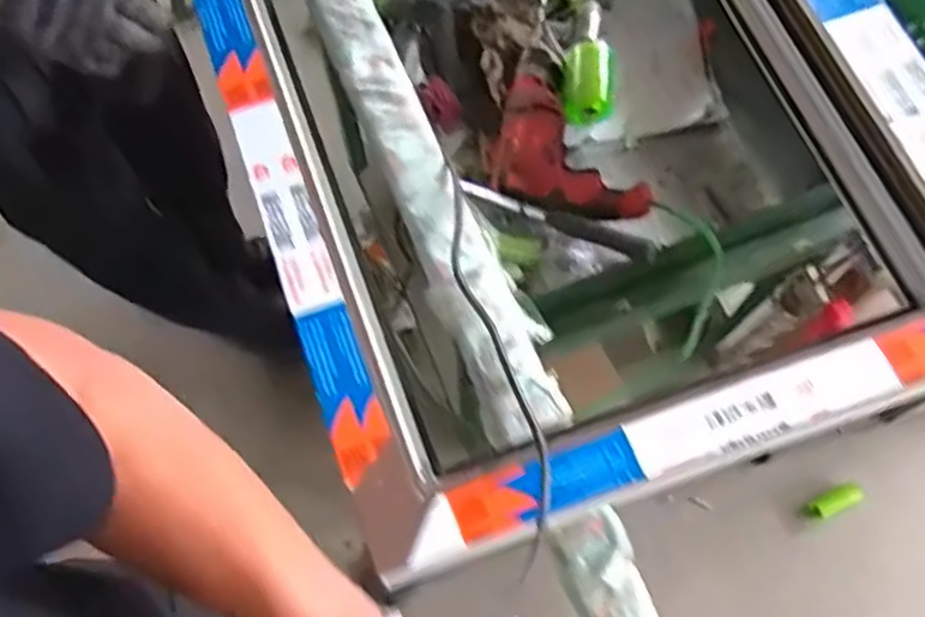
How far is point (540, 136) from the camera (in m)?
0.885
